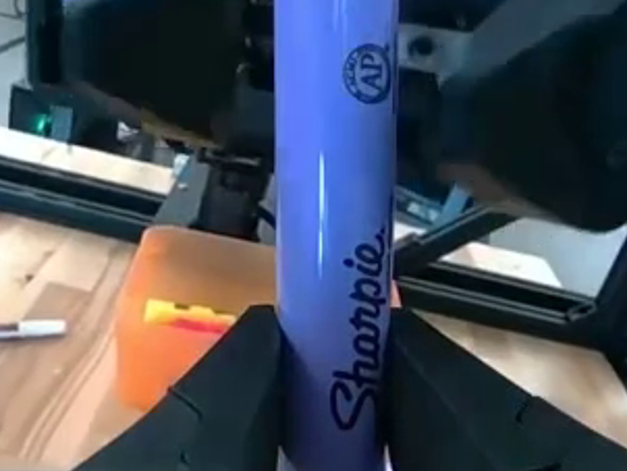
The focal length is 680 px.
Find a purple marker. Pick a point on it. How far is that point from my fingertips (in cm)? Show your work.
Where the fingertips would meet: at (341, 346), depth ≈ 11.0 cm
Purple marker: at (337, 202), depth ≈ 8.9 cm
Forward = object depth - fingertip depth = 8.9 - 11.0 = -2.1 cm
Right of the fingertips ≈ -0.2 cm
Down from the fingertips ≈ -2.3 cm
Straight-line distance = √(forward² + right² + down²) = √((-2.1)² + (-0.2)² + (-2.3)²) = 3.1 cm
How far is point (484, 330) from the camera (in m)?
0.607
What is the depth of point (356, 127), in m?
0.088
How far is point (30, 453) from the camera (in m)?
0.367
